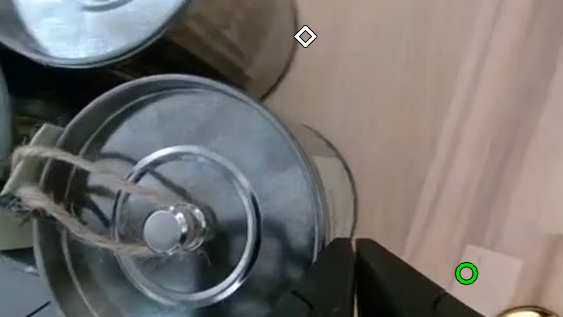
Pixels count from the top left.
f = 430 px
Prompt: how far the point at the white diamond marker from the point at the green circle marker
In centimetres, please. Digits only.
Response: 22

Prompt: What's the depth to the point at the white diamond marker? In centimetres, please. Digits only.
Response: 19

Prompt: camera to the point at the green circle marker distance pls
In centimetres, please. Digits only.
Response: 30

